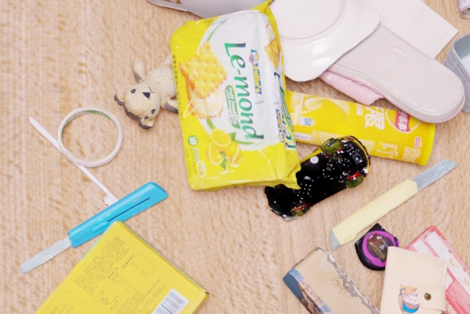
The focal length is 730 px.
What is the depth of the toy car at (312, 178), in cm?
99.3
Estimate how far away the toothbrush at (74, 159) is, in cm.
100.9
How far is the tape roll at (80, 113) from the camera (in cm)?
101.0
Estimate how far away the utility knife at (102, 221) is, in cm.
98.8
